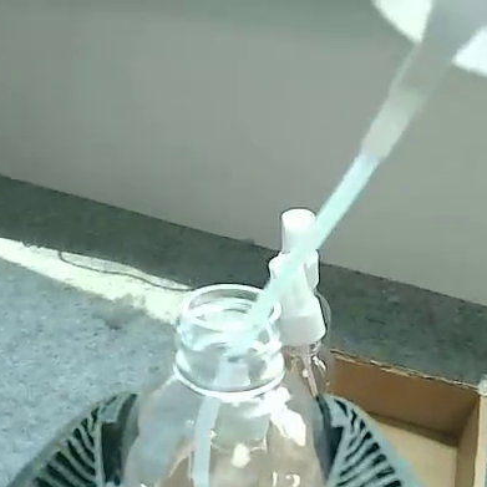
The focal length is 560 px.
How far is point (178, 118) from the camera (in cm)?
53.9
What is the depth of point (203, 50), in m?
0.493
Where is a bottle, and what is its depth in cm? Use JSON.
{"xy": [226, 455], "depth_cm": 10.3}
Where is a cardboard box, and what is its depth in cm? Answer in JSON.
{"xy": [434, 417], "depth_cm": 35.9}
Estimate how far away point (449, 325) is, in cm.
46.1
